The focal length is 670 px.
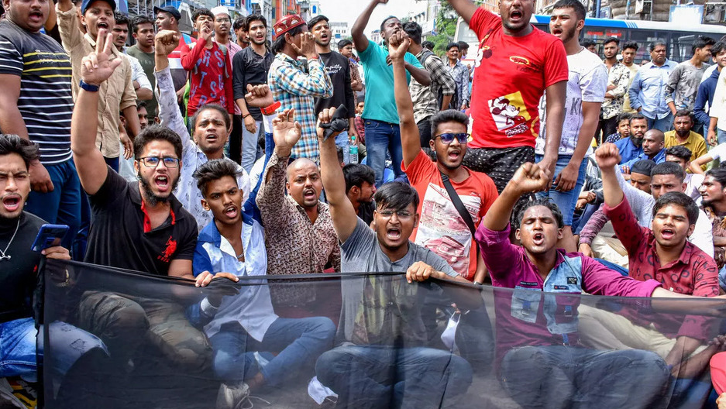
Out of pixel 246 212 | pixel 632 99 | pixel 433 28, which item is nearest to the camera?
pixel 246 212

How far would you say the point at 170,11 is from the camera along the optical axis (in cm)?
707

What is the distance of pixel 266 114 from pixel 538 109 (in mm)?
2587

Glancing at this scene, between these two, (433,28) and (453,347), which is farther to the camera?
(433,28)

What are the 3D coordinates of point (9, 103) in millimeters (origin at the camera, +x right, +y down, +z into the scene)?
(-1997, -572, 3740)

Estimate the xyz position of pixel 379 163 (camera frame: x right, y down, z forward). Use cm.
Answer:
(16, -41, 676)

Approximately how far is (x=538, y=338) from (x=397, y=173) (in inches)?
161

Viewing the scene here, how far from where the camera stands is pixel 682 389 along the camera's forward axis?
10.2ft

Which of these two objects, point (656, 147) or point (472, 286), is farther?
point (656, 147)

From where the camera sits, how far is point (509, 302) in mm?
3200

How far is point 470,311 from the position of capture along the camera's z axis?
10.6 feet

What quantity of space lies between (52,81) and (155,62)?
202cm

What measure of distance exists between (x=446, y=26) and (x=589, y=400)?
2163 inches

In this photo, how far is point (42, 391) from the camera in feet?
9.94

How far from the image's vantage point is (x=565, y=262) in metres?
3.66

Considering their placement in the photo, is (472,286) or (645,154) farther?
(645,154)

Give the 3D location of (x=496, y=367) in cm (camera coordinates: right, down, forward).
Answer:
(62, 76, 316)

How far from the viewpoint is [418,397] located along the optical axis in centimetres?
320

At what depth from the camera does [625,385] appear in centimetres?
309

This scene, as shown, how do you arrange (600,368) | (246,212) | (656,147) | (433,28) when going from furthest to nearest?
(433,28)
(656,147)
(246,212)
(600,368)

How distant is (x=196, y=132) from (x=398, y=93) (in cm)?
175

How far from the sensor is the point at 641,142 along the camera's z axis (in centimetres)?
784

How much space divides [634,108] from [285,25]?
6.22 m
